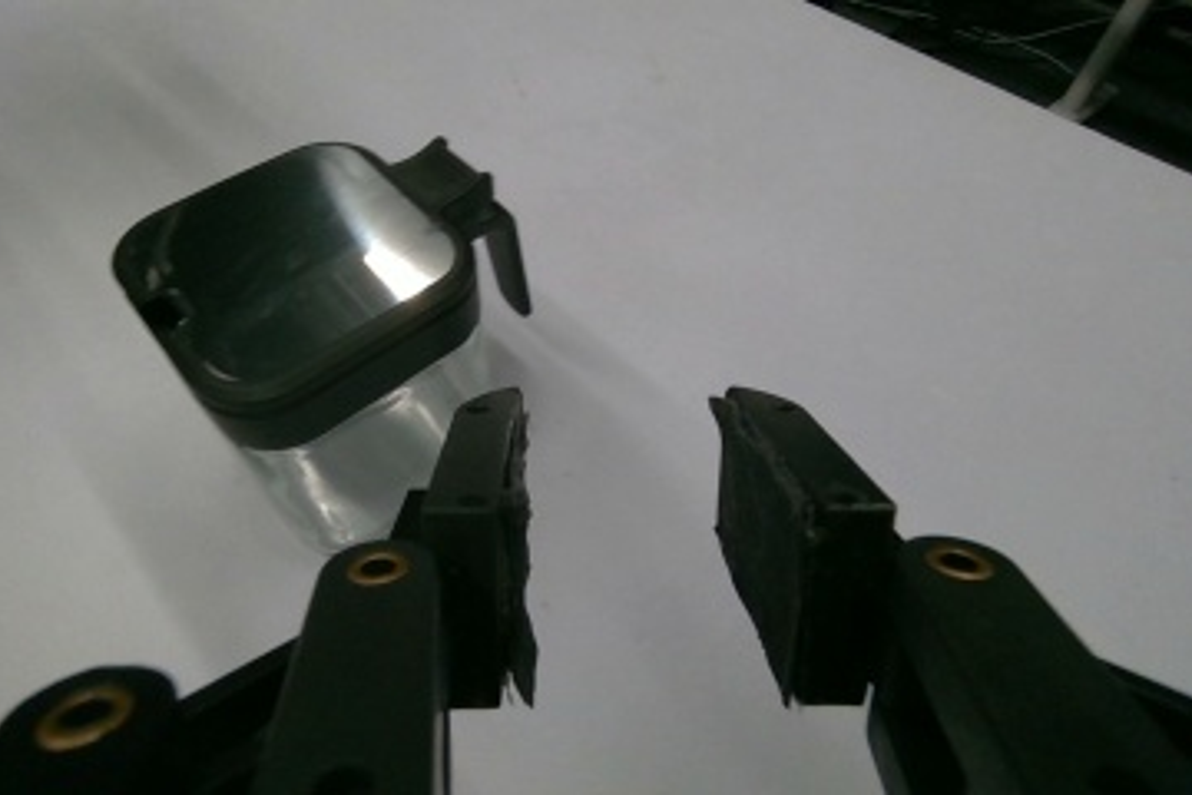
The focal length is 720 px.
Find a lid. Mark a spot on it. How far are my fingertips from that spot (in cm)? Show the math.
Where the fingertips would meet: at (618, 438), depth: about 11.2 cm
Lid: at (296, 276), depth: about 17.0 cm
Ahead = object depth - fingertip depth = 17.0 - 11.2 = 5.8 cm
Right of the fingertips: about -7.2 cm
Down from the fingertips: about -3.5 cm
Straight-line distance = sqrt(ahead^2 + right^2 + down^2) = sqrt(5.8^2 + (-7.2)^2 + (-3.5)^2) = 9.9 cm
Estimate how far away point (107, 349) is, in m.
0.267
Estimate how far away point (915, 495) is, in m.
0.239
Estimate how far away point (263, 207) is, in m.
0.185
